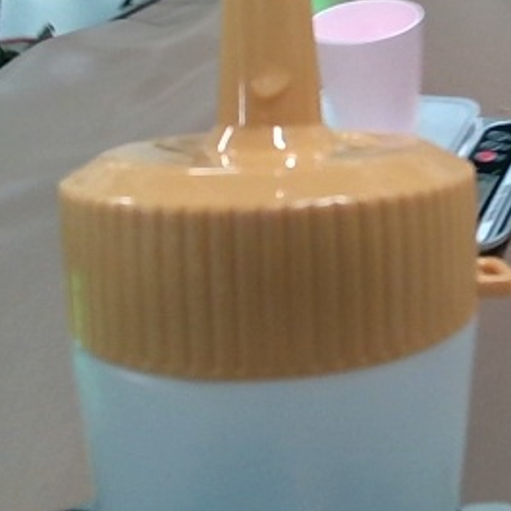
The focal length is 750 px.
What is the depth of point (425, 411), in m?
0.09
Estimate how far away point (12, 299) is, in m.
0.49
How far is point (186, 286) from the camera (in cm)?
7.4
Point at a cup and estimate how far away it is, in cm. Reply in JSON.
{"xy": [369, 39], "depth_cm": 48.6}
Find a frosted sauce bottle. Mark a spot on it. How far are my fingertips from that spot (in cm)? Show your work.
Where the fingertips would meet: at (314, 464), depth ≈ 16.4 cm
Frosted sauce bottle: at (274, 280), depth ≈ 7.5 cm
Forward = object depth - fingertip depth = 7.5 - 16.4 = -8.9 cm
Right of the fingertips ≈ 0.2 cm
Down from the fingertips ≈ -5.1 cm
Total distance = sqrt(forward^2 + right^2 + down^2) = sqrt((-8.9)^2 + 0.2^2 + (-5.1)^2) = 10.3 cm
